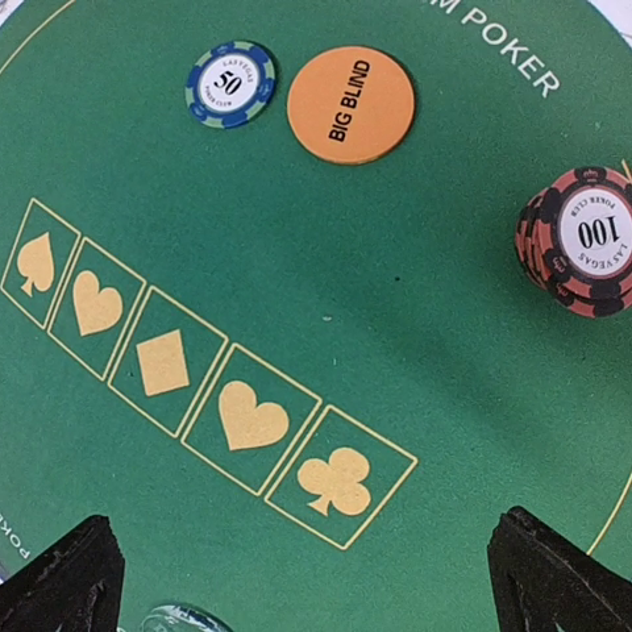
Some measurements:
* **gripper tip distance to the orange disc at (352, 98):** 14.9 centimetres.
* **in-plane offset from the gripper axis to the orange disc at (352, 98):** 1.9 centimetres to the right, 9.4 centimetres up.
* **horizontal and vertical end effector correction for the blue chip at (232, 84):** 2.9 centimetres to the left, 10.1 centimetres up.
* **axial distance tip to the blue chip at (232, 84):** 12.9 centimetres.
